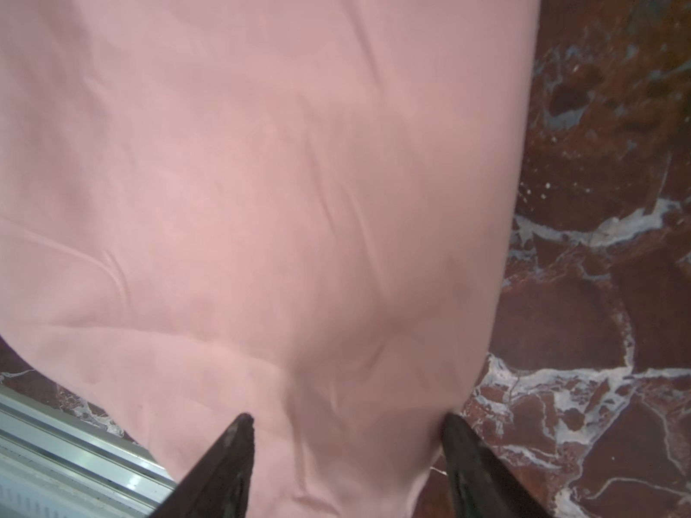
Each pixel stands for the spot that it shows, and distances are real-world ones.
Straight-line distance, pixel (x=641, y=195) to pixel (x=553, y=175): 0.043 meters.
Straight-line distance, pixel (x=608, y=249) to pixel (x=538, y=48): 0.102 meters.
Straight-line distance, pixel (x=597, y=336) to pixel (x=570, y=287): 0.032 meters.
